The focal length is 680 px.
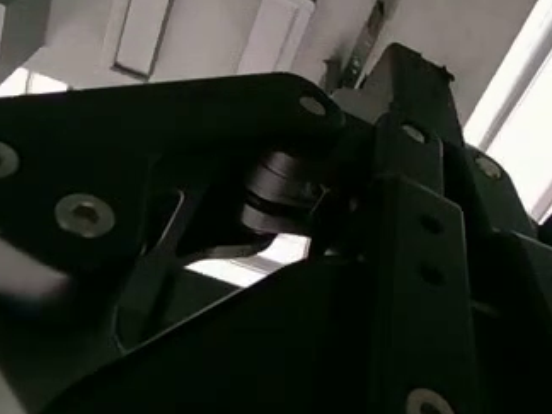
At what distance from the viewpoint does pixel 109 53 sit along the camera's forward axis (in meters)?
0.247

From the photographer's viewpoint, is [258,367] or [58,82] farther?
[58,82]

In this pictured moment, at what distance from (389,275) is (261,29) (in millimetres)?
169

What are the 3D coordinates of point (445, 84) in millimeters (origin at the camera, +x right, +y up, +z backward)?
(40, 29, -155)

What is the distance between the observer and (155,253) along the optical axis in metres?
0.101

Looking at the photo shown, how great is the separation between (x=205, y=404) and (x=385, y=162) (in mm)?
56

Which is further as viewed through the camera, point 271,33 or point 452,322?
point 271,33

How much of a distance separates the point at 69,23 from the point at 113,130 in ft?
0.594

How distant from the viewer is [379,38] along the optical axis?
0.778 feet

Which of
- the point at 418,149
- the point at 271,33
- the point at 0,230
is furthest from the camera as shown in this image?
the point at 271,33

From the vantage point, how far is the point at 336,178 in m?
0.118

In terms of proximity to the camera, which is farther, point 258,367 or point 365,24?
point 365,24

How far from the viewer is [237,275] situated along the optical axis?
33.2 cm

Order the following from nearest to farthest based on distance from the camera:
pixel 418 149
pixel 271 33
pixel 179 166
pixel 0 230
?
1. pixel 0 230
2. pixel 179 166
3. pixel 418 149
4. pixel 271 33

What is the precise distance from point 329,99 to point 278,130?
21 mm

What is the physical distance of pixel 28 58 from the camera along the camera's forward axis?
25.0 cm

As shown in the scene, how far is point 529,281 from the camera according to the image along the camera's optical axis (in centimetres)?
9.2

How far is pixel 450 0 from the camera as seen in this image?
0.228m

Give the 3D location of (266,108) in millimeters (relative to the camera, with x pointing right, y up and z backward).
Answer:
(-1, 16, -110)

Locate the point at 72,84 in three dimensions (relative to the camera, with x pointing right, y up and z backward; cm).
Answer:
(-7.9, 4.8, -27.1)

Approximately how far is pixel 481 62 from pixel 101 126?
18.5 centimetres

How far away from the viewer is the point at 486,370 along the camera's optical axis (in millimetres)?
87

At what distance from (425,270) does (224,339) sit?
0.090 feet
